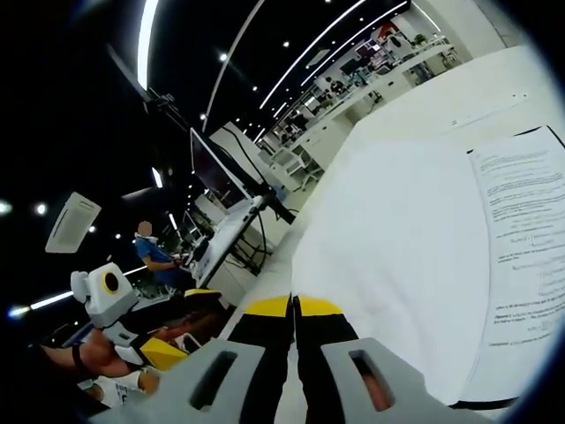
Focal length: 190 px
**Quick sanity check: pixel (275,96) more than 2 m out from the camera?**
Yes

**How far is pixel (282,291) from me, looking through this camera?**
~0.332 m

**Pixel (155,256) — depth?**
~1.665 m

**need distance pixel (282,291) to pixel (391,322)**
~0.228 m

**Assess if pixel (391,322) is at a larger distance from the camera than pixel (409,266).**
No

